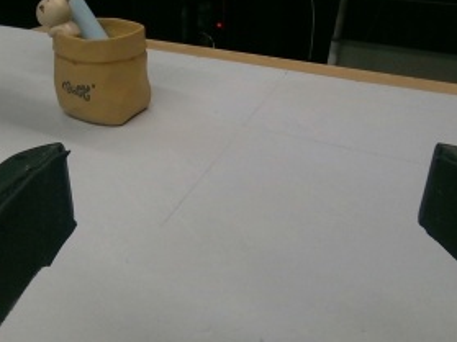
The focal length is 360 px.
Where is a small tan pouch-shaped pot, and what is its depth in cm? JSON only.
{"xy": [102, 76], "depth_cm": 28.6}
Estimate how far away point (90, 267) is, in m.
0.185
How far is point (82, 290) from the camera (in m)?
0.173
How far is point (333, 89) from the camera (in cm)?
38.1
